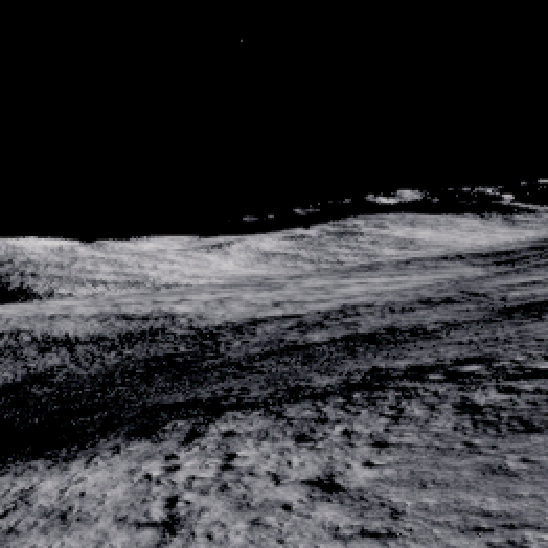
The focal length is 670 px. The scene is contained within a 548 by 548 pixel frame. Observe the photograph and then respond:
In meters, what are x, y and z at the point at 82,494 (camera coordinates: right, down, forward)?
(-5.11, 6.00, 17.49)

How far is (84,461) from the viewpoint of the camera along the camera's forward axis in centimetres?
2500

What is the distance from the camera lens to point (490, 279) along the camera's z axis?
229 ft

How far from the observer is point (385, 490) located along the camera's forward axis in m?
11.6

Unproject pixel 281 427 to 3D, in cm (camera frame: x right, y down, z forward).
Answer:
(26, 504, 2095)

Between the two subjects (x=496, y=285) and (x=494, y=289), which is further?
(x=496, y=285)

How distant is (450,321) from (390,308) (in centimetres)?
1773

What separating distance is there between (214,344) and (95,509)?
47.9 m

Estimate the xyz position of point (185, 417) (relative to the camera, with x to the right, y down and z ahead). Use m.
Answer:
(-4.00, 6.72, 30.14)

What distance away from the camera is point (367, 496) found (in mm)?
11448

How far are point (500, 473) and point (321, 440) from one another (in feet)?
23.1

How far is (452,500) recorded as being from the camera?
10.2 meters

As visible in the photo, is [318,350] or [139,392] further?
[139,392]

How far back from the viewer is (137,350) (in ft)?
237

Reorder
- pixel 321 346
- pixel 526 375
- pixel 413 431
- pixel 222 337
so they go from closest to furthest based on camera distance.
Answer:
pixel 413 431
pixel 526 375
pixel 321 346
pixel 222 337

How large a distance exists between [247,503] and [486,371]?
40.1 feet

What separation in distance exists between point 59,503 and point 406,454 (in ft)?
30.6

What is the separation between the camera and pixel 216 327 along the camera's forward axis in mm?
78708

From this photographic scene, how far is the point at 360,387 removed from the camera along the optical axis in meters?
25.4

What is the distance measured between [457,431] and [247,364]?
29.9 meters

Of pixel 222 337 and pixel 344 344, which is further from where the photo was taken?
pixel 222 337

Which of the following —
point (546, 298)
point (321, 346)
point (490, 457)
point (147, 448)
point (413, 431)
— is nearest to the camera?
point (490, 457)

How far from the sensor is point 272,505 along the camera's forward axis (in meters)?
12.2
